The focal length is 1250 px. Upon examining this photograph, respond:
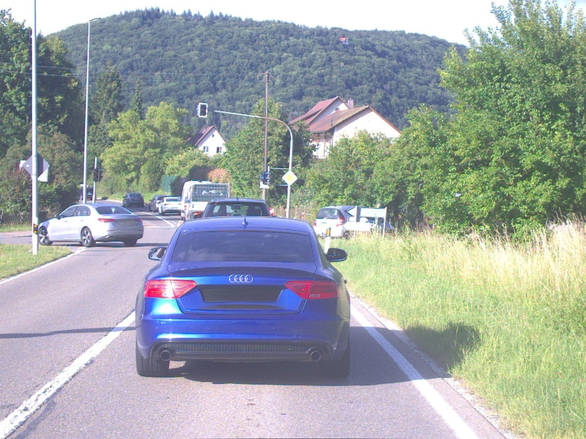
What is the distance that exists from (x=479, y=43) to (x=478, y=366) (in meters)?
20.9

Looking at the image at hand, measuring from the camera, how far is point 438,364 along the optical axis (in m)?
12.1

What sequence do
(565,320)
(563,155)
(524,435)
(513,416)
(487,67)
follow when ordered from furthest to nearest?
(487,67)
(563,155)
(565,320)
(513,416)
(524,435)

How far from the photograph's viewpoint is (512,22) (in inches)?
1217

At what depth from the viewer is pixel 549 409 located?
846 cm

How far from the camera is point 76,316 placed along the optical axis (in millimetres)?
16259

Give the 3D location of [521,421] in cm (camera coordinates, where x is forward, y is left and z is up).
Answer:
(847, -154, -136)

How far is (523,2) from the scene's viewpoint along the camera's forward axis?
30818 millimetres

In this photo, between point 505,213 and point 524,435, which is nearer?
point 524,435

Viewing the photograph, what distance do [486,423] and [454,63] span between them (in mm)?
22518

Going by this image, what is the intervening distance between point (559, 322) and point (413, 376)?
4617 mm

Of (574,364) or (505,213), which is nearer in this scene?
(574,364)

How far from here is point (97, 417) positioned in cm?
883

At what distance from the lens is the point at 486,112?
103 feet

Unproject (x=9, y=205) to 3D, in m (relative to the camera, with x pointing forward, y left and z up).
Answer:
(66.90, 15.11, 0.73)

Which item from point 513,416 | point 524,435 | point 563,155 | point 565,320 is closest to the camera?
point 524,435

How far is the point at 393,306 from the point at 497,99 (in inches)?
548

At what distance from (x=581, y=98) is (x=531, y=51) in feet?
8.51

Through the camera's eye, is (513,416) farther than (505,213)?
No

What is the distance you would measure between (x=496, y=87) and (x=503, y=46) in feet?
3.30

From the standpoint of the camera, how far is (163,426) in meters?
8.49

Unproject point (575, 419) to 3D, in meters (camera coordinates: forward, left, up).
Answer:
(8.24, -1.86, -1.30)

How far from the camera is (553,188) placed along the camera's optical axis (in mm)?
28502
